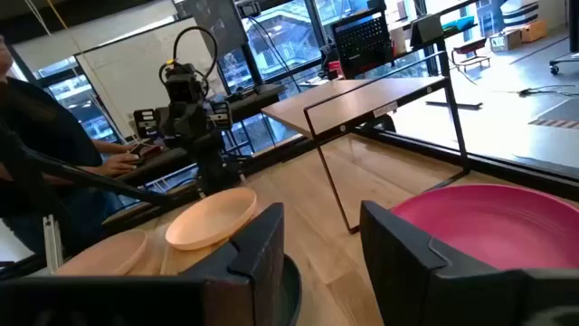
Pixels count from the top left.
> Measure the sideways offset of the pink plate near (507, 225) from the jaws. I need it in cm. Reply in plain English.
Compared with the fingertips, the pink plate near (507, 225) sits off to the side by 21.2 centimeters right.
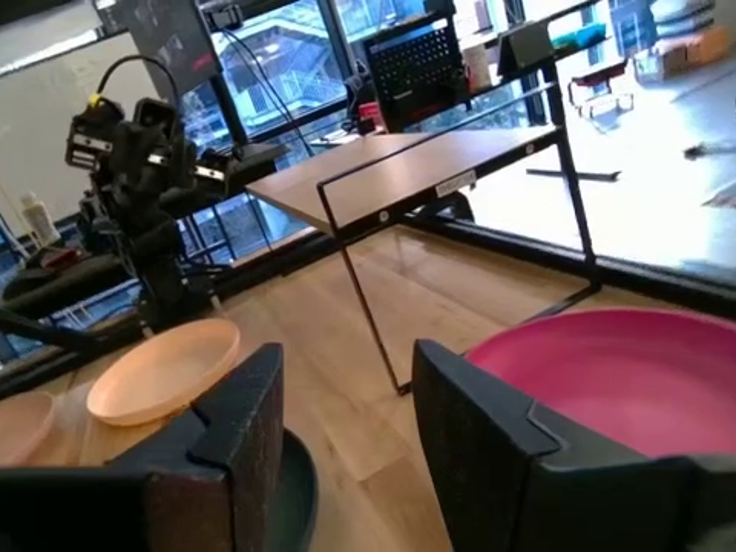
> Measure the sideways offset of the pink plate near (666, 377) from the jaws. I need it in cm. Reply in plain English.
Compared with the fingertips, the pink plate near (666, 377) sits off to the side by 21.3 centimeters right.
